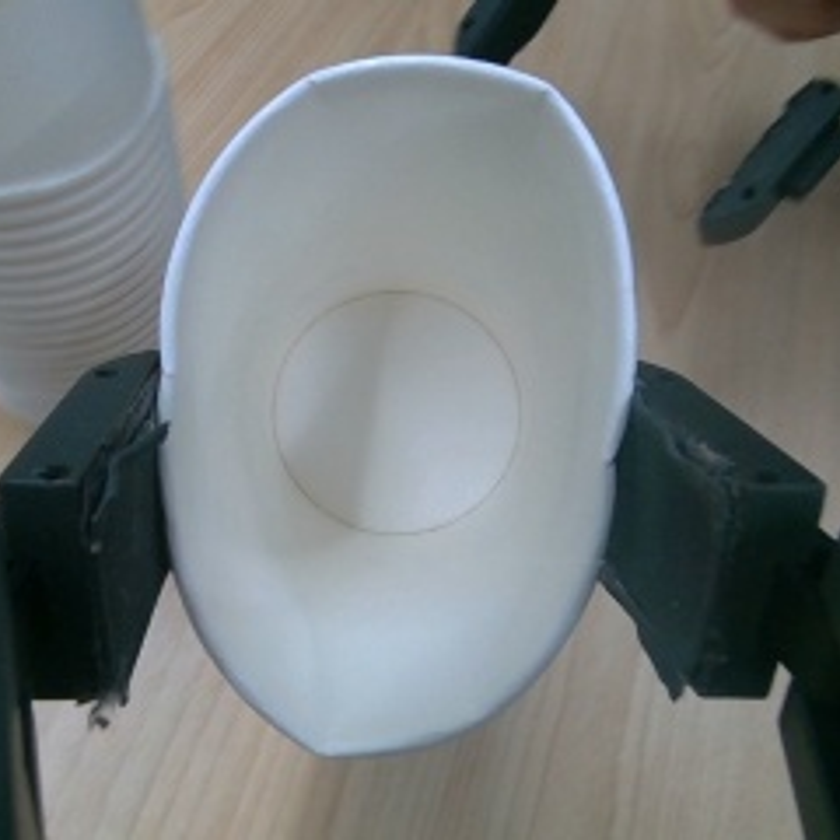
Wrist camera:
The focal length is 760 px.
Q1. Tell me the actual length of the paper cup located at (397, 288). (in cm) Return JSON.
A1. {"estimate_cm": 8.5}

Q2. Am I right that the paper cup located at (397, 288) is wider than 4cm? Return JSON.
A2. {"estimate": true}

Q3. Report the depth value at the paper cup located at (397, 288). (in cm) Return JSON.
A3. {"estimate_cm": 13.5}

